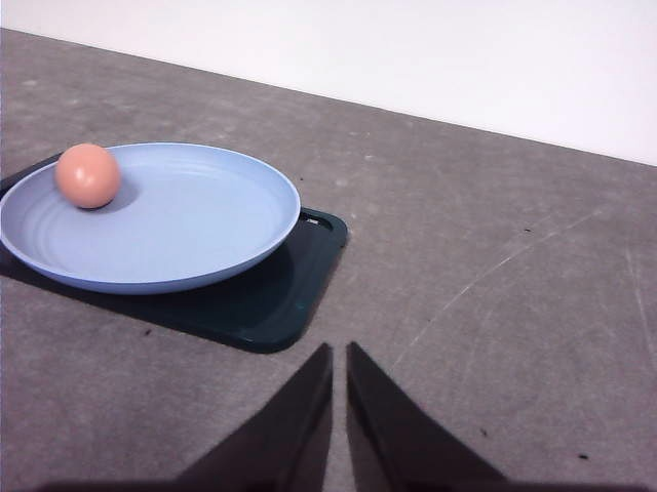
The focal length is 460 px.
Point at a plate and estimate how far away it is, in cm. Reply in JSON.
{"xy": [197, 212], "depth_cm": 37.2}
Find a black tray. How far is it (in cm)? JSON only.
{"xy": [257, 312], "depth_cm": 29.2}
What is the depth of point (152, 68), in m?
0.70
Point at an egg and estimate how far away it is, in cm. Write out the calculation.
Position in the image: (87, 174)
Endpoints: (87, 144), (87, 207)
Size in pixels = 207 - 144 = 63 px
Actual size ≈ 5.0 cm
Distance from the camera = focal length * actual size / size in pixels = 460 * 5.0 / 63 = 36.5 cm
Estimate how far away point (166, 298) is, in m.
0.29
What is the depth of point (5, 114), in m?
0.49
